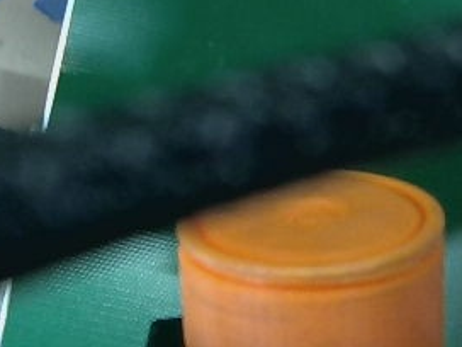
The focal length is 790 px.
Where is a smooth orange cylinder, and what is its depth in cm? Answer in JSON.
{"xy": [311, 279], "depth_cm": 13.4}
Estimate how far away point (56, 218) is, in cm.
15.7
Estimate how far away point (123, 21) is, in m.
0.173
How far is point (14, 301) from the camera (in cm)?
18.7
